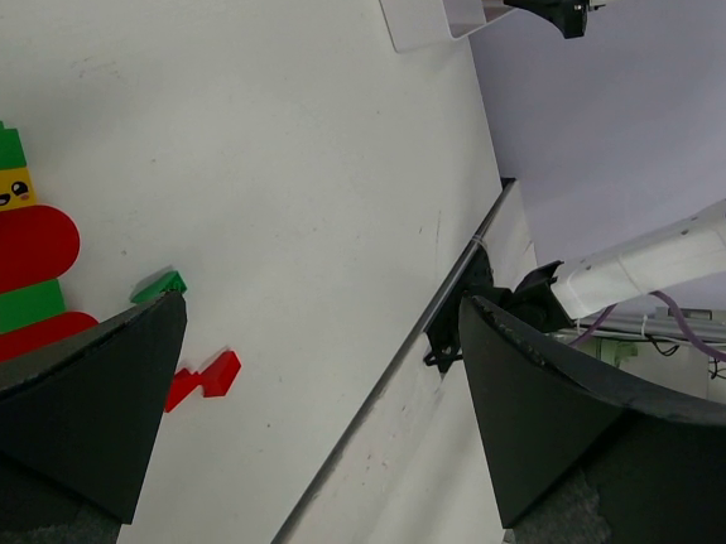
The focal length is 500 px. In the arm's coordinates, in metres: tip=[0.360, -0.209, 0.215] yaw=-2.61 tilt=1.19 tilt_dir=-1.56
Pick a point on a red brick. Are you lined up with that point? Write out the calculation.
Red brick: pixel (206, 375)
Spot straight below the gripper: (52, 285)
Error right in the image ≈ 0.106 m
Error up in the image ≈ -0.067 m
Image right, in the arm's axes = (cos(yaw), sin(yaw)) = (cos(-2.61), sin(-2.61)) = (-0.862, -0.507)
Image up, in the arm's axes = (-sin(yaw), cos(yaw)) = (0.507, -0.862)
Move = error right × image right + error up × image up = 0.106 × (-0.862, -0.507) + (-0.067) × (0.507, -0.862) = (-0.125, 0.004) m
New position = tip + move = (0.360, -0.209) + (-0.125, 0.004) = (0.235, -0.205) m
Length of the move = √((-0.125)² + 0.004²) = 0.125 m
Lined up (within 0.02 m)? 0.125 ≥ 0.02, so no
